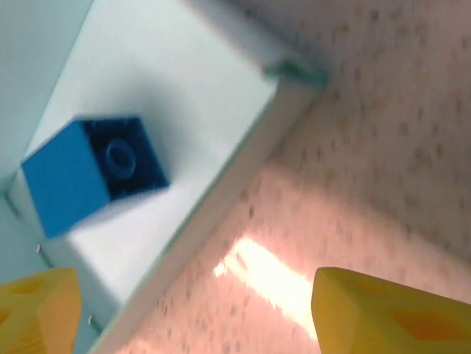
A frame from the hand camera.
[request] How far apart sideways are the gripper tips and the small blue cube located at column 98, row 162, and in what direction? Roughly is fine.
[reply] Left: 3 centimetres.
[request] How far is the box located at column 20, row 16 from the end effector fingertips? Roughly is fine.
[reply] 12 centimetres.
[request] How deep is the small blue cube located at column 98, row 162 relative to the fingertips, in the gripper's pointing direction? Roughly is fine.
[reply] 5 centimetres.
